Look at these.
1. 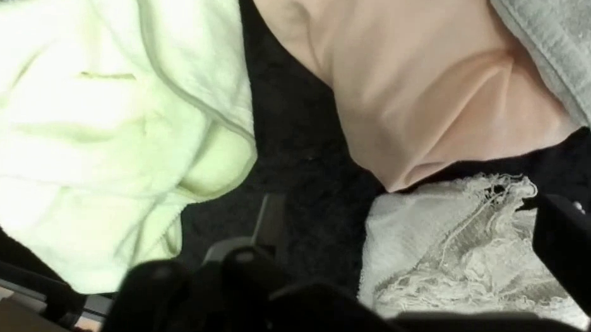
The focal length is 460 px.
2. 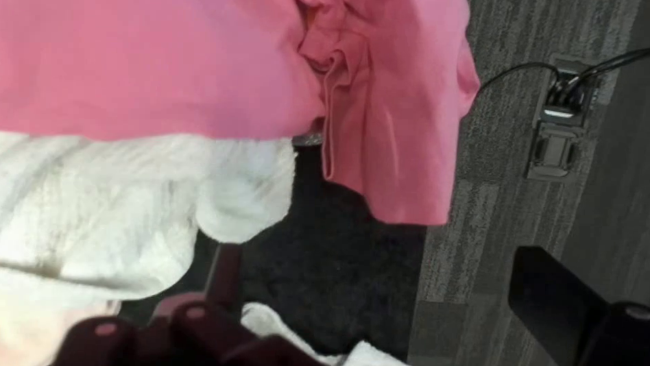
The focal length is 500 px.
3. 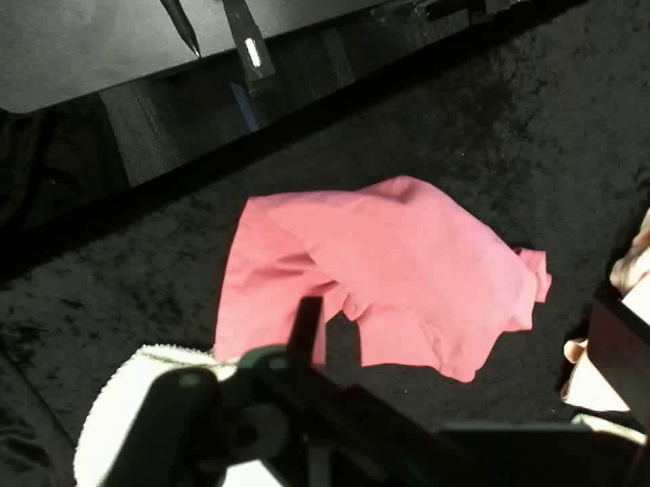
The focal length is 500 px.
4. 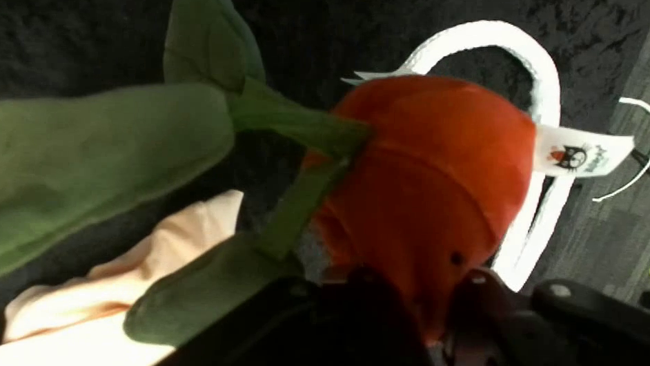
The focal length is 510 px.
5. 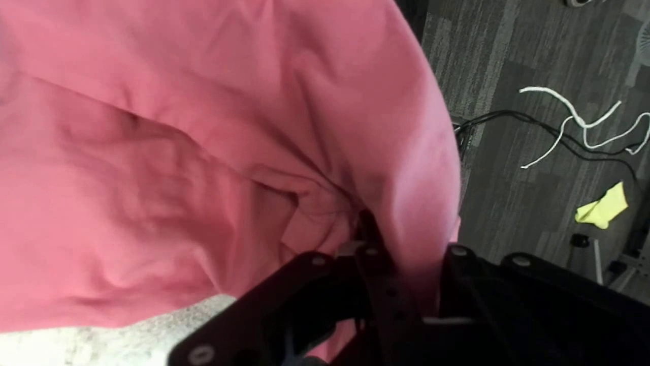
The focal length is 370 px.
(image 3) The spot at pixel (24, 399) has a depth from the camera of 42.1 centimetres.
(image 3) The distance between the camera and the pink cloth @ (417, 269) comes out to 38.6 centimetres.
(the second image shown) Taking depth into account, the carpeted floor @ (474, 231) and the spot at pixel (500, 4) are 61.5 centimetres apart.
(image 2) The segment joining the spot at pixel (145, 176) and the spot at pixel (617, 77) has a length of 155.2 centimetres.
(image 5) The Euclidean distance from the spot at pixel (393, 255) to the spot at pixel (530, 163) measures 179.4 centimetres.
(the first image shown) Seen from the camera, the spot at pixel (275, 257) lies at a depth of 12.8 centimetres.
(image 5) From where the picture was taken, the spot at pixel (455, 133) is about 148.5 centimetres away.
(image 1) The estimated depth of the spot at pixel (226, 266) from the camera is 11.3 centimetres.
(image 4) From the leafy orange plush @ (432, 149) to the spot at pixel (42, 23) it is 18.6 centimetres.
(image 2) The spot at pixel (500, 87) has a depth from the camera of 137.9 centimetres.
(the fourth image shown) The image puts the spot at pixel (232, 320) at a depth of 10.7 centimetres.
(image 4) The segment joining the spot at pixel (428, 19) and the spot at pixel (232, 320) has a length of 23.3 centimetres.
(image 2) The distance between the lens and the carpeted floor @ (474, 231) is 149.0 centimetres.
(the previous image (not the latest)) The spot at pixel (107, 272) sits 25.6 centimetres from the camera.
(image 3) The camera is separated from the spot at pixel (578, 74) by 41.0 centimetres.
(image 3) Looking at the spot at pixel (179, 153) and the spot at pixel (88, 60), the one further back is the spot at pixel (179, 153).
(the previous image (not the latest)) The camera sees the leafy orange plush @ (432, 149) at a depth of 13.6 centimetres.
